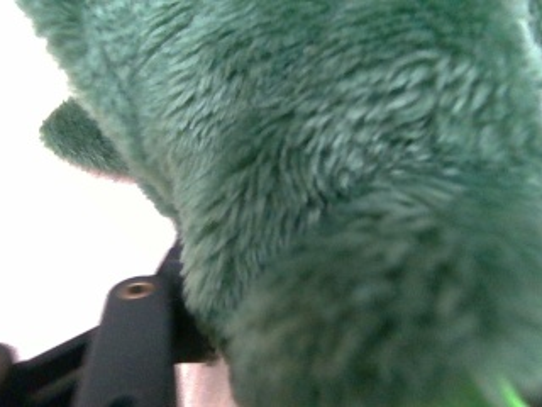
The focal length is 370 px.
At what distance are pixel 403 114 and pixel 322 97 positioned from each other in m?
0.01

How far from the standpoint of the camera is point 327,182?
7.1cm

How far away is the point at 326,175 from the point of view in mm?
71

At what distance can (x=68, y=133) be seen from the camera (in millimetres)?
105

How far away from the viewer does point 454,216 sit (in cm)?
6.3

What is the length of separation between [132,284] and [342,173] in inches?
2.15

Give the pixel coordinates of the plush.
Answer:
(376,211)

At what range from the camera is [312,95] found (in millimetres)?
71

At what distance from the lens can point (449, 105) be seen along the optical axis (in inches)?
2.61

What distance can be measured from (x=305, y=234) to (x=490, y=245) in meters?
0.03

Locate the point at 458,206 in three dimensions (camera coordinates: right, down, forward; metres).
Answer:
(0.033, 0.000, 0.064)

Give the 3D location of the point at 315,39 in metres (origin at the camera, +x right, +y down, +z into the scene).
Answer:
(0.009, -0.032, 0.072)

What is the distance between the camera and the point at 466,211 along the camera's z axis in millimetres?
63

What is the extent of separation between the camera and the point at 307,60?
0.07 m
